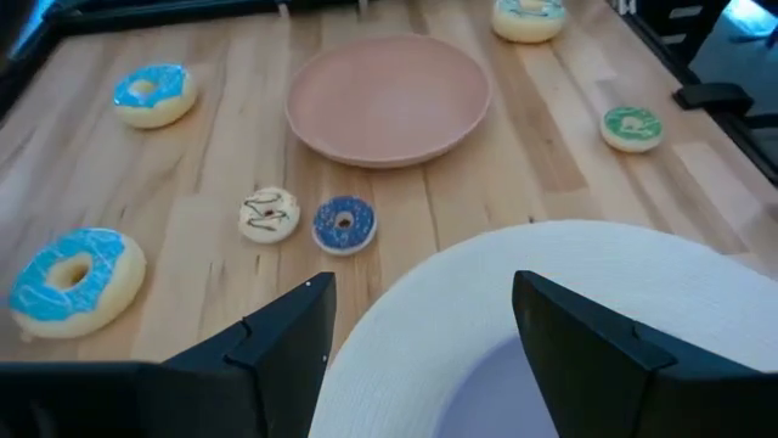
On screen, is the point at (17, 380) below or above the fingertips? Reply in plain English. In the picture, the point at (17, 380) is below the fingertips.
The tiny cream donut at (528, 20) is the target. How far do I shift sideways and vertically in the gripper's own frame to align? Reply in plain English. In the gripper's own frame, pointing the fingers straight at the tiny cream donut at (528, 20) calls for a shift of 0.137 metres to the right and 0.118 metres up.
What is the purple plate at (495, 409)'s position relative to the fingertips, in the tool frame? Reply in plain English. The move is 0.047 metres to the right, 0.116 metres down and 0.074 metres forward.
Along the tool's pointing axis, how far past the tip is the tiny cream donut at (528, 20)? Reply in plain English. Close to 0.380 metres.
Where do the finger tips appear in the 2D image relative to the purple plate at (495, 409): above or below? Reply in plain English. The finger tips appear above the purple plate at (495, 409) in the 2D image.
